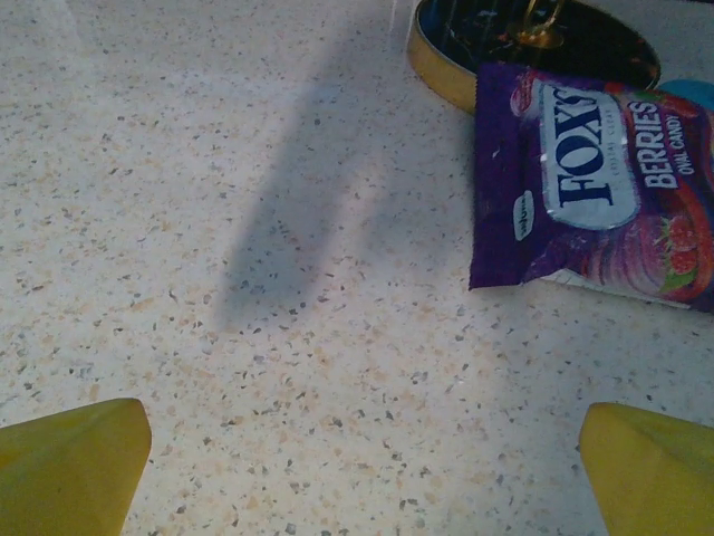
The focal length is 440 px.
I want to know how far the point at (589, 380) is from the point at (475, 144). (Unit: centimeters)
I'd say 12.0 centimeters.

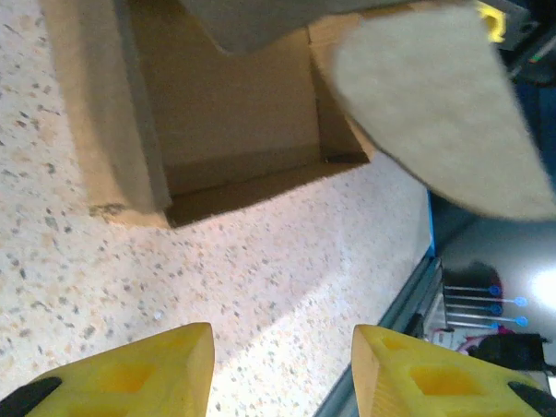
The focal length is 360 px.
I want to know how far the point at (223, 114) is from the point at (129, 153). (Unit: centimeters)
I'd say 9.2 centimeters.

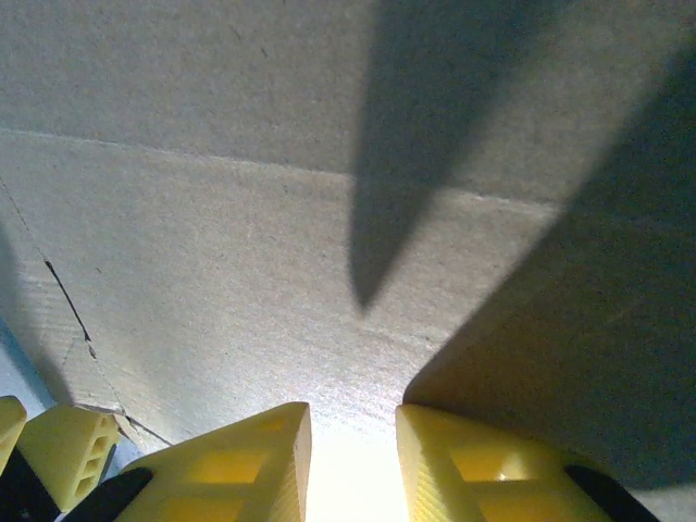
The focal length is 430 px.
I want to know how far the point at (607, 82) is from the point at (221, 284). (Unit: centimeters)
I'd say 8.9 centimeters.

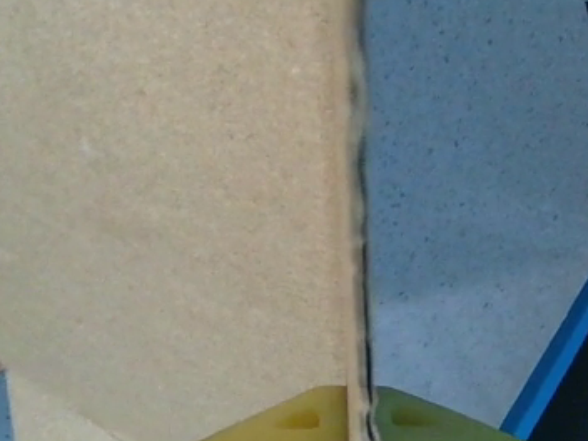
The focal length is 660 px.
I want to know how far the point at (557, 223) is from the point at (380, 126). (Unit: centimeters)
I'd say 23.5 centimeters.

